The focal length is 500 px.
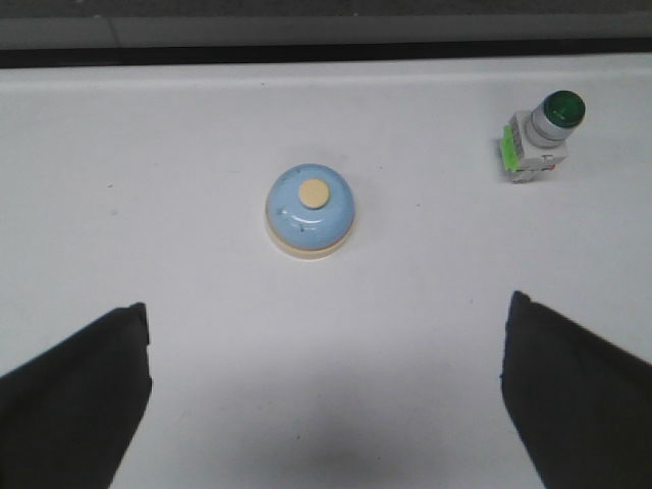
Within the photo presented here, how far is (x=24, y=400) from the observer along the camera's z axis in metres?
0.065

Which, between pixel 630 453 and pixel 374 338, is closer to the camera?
pixel 630 453

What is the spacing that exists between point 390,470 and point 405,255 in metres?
0.137

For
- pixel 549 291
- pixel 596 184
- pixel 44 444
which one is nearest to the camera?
pixel 44 444

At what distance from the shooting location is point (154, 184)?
35.0 cm

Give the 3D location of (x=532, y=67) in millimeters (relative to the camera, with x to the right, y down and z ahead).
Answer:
(170, -128, 417)

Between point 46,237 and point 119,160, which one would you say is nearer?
point 46,237

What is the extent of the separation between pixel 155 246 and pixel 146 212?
0.025 metres

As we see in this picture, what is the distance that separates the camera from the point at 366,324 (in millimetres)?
334

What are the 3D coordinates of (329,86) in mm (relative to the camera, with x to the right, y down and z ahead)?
(2, -107, 394)

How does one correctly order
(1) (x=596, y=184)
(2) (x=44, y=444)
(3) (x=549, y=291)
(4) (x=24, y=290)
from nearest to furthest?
(2) (x=44, y=444) < (4) (x=24, y=290) < (3) (x=549, y=291) < (1) (x=596, y=184)

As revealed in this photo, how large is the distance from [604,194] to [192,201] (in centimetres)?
30.7

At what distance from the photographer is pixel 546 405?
0.085 meters

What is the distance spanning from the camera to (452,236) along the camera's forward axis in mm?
360

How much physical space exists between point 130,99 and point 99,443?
0.335 meters

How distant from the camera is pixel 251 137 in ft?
1.219

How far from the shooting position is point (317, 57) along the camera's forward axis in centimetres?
40.0

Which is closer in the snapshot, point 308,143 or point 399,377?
point 399,377

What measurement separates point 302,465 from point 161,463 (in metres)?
0.082

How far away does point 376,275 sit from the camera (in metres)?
0.346

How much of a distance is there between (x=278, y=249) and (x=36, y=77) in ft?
0.719

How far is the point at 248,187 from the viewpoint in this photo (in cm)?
35.8

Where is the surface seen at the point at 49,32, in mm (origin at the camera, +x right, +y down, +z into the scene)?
(-191, -131, 346)
